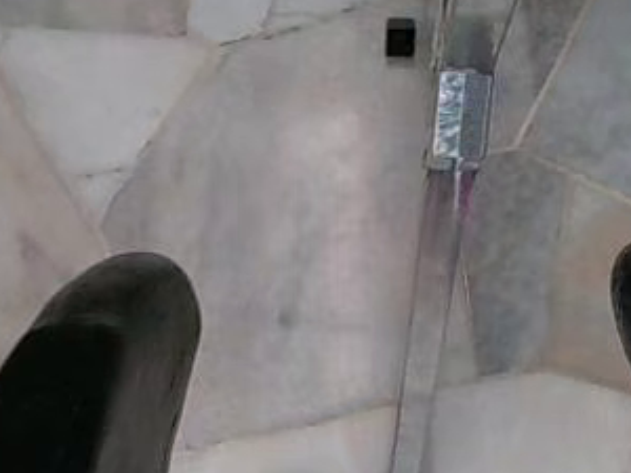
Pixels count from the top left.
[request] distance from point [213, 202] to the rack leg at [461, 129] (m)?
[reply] 0.367 m
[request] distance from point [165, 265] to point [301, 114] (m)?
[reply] 0.598 m
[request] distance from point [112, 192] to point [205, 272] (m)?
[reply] 0.103 m
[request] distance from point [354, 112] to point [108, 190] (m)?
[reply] 0.209 m
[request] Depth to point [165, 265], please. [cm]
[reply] 9.7 cm
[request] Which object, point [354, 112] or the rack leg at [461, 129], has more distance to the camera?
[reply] point [354, 112]
